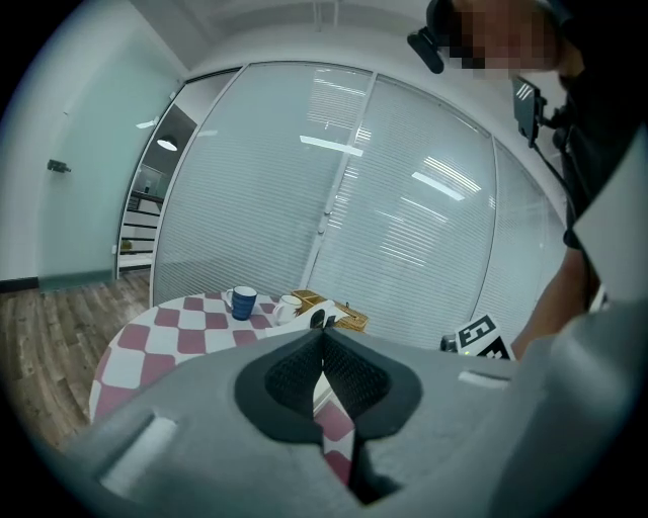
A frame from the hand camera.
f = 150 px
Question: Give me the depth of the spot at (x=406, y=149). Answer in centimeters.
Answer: About 71.9cm

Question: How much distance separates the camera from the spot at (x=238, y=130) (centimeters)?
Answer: About 74.1cm

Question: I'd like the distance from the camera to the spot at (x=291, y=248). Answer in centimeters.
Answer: About 75.6cm

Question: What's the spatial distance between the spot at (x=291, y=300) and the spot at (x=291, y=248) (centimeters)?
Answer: About 32.1cm

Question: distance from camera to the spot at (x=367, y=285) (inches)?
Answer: About 29.8in

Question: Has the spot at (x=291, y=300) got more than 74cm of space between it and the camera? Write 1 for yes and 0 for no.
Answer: 0

